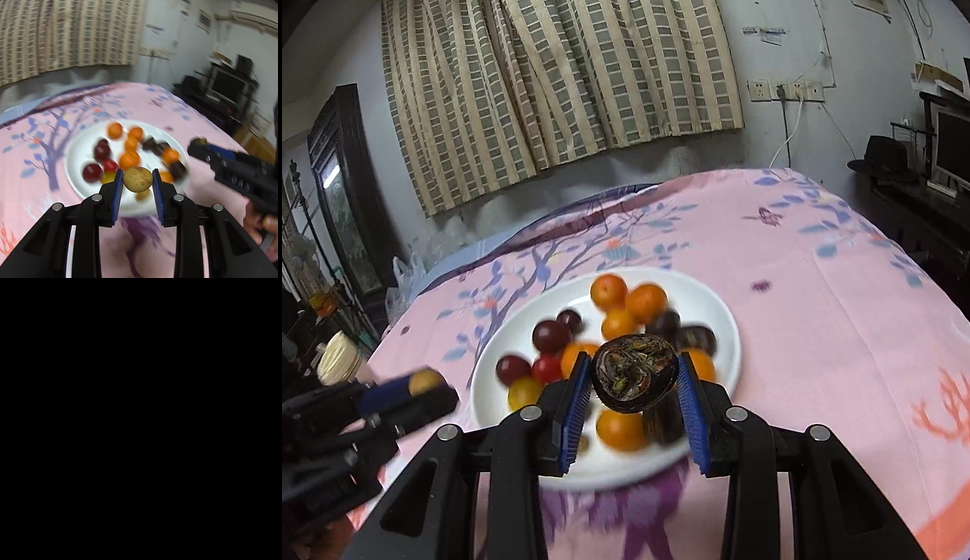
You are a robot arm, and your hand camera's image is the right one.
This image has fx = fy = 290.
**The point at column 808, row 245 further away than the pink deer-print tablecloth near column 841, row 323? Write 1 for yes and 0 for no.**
1

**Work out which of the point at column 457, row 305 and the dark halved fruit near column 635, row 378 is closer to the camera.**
The dark halved fruit near column 635, row 378, I think.

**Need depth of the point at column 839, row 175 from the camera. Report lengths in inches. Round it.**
Close to 36 in.

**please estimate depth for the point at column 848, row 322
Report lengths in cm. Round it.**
21 cm from the camera.

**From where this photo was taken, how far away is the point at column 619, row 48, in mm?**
Its depth is about 723 mm.

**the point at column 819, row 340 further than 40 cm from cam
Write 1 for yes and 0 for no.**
0

